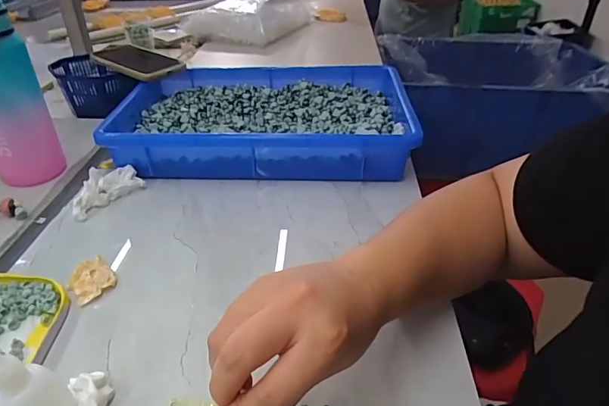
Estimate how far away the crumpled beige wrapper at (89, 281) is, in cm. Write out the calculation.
Edge pixels: (70, 295), (110, 267)
Physical size ≈ 4.4 cm
Apparent size = √((110 − 70)² + (295 − 267)²) = 49 px
Focal length ≈ 440 px
Depth = focal length × physical size ÷ apparent size = 440 × 4.4 ÷ 49 = 39.5 cm
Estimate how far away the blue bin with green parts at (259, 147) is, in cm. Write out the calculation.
Edge pixels: (94, 133), (423, 133)
Physical size ≈ 44.8 cm
Apparent size = 423 − 94 = 329 px
Depth = focal length × physical size ÷ apparent size = 440 × 44.8 ÷ 329 = 59.9 cm
